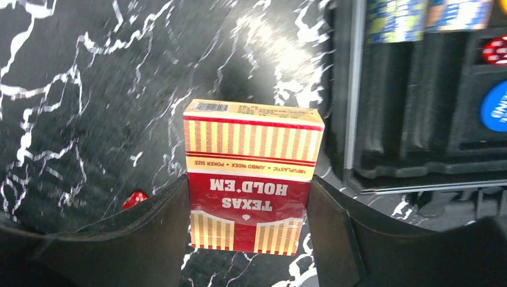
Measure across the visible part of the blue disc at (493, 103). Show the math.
Actual span ≈ 4.0 cm
Opposite edges: (493, 88), (493, 130)
Apparent span = 130 - 88 = 42 px
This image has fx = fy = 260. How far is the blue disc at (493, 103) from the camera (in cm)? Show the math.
Distance from the camera = focal length × actual span / apparent span = 260 × 4.0 / 42 = 24.8 cm
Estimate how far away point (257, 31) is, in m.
0.217
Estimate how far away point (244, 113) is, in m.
0.119
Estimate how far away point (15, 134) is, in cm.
23.7
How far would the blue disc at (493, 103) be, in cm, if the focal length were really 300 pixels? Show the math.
Distance from the camera = focal length × actual span / apparent span = 300 × 4.0 / 42 = 28.6 cm
